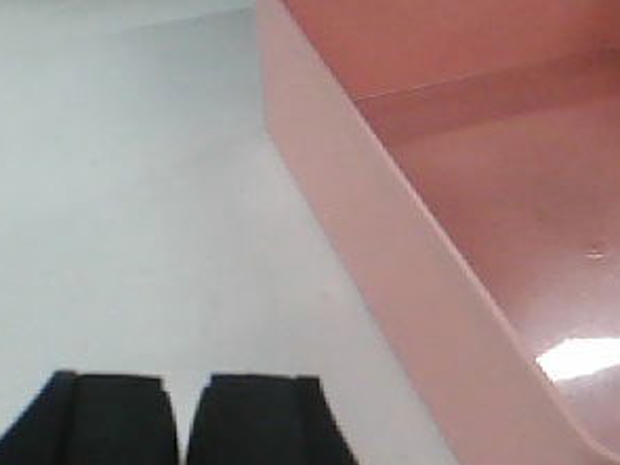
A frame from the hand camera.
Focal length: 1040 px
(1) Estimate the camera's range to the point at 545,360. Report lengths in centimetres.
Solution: 44.5 centimetres
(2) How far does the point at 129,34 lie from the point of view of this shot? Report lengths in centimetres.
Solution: 61.0 centimetres
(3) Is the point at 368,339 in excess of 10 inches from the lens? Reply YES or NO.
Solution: YES
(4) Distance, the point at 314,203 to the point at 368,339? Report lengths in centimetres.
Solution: 7.6 centimetres
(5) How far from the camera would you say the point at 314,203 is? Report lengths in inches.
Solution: 19.4 inches
